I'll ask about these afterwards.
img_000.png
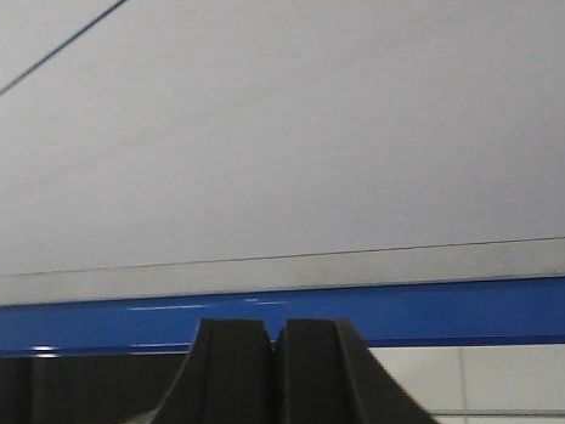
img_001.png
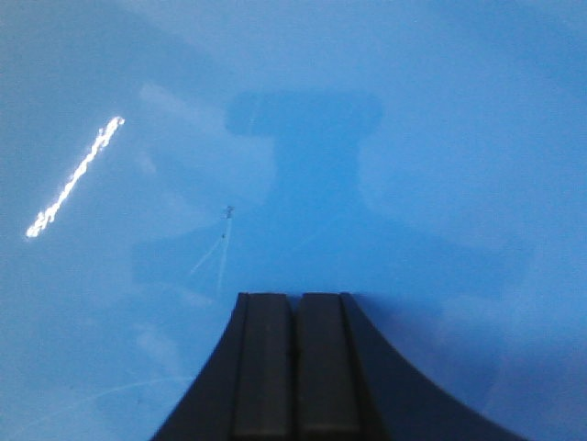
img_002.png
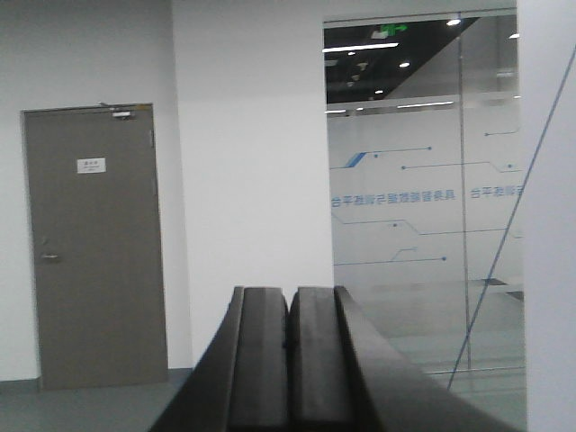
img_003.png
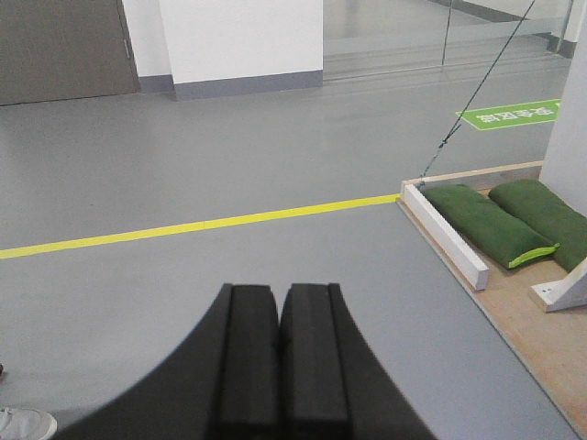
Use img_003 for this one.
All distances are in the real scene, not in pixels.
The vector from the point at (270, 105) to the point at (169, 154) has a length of 76.7 centimetres.
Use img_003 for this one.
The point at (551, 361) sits 111.5 centimetres from the camera.
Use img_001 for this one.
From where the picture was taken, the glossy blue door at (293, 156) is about 11.9 centimetres away.
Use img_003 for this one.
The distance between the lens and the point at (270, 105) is 272.2 centimetres.
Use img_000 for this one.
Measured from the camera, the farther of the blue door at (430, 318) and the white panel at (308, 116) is the white panel.
